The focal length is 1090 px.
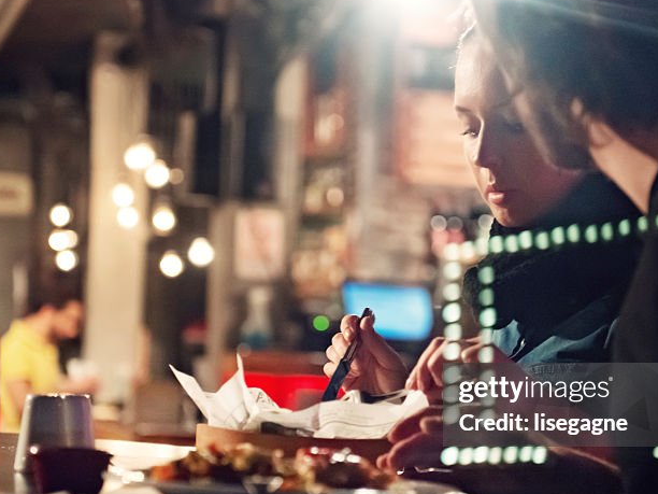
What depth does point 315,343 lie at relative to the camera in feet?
17.9

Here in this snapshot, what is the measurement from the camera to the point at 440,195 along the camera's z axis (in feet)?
18.0

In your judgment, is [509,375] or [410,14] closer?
[509,375]

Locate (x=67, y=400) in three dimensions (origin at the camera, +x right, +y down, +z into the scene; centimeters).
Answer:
(-30, 17, 123)

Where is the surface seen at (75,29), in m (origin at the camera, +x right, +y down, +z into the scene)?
(-1.66, -1.42, 7.21)

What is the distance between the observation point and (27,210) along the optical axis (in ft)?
28.1

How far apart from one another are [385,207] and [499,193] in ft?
12.9

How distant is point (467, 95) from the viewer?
1.59 metres

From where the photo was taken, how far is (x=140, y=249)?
7433 mm

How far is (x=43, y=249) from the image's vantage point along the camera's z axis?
8.27 metres

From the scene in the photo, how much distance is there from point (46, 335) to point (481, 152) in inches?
141

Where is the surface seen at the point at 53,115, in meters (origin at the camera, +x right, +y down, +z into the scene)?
(-2.14, -1.02, 8.53)

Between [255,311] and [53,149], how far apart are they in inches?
140

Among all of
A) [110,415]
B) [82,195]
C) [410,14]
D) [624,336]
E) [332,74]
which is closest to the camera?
[624,336]

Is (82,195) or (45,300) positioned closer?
(45,300)

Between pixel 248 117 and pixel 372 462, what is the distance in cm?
364

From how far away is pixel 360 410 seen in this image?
51.4 inches

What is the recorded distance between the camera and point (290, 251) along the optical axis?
6.04m

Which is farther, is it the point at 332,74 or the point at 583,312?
the point at 332,74

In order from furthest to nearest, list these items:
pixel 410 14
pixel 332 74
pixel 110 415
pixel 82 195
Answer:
pixel 82 195 → pixel 332 74 → pixel 410 14 → pixel 110 415

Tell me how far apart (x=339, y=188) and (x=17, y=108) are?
3712 mm

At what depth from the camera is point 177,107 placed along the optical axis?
6.80m

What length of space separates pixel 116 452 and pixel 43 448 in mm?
457
